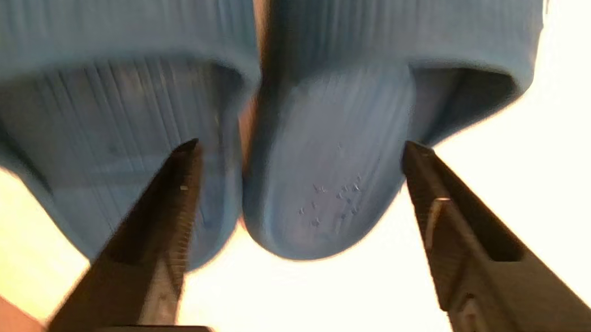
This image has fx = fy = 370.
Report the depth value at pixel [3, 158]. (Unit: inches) 5.5
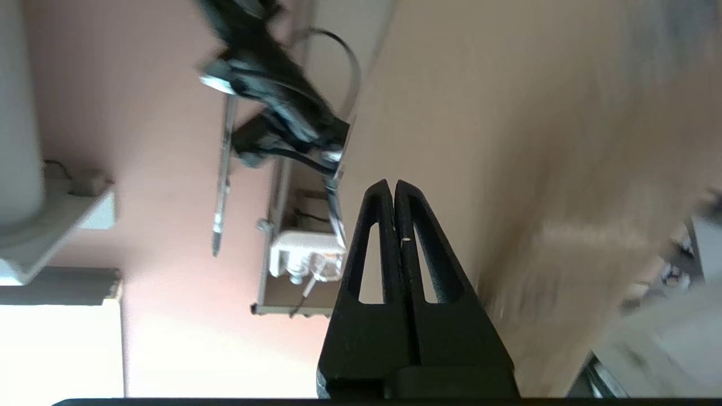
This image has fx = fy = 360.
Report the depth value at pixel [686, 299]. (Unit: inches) 16.0
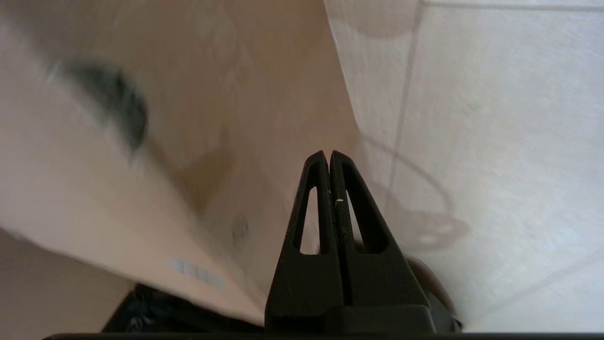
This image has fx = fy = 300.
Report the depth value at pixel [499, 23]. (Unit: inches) 6.3
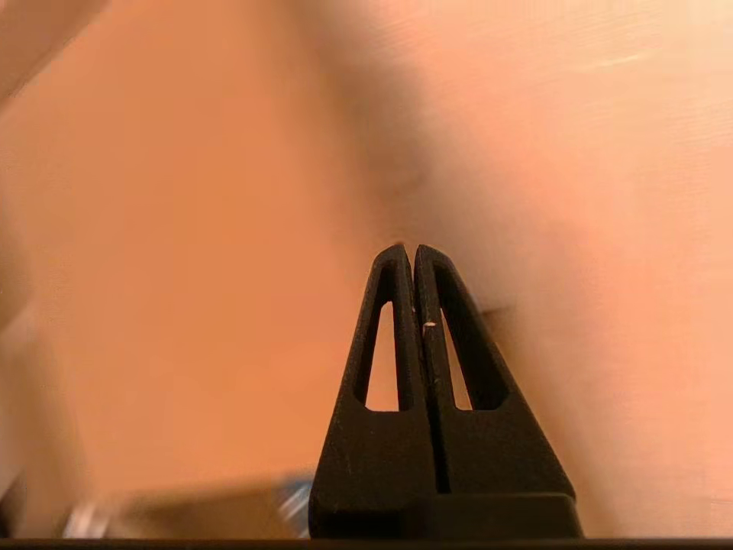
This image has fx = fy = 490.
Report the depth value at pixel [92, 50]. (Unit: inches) 8.9
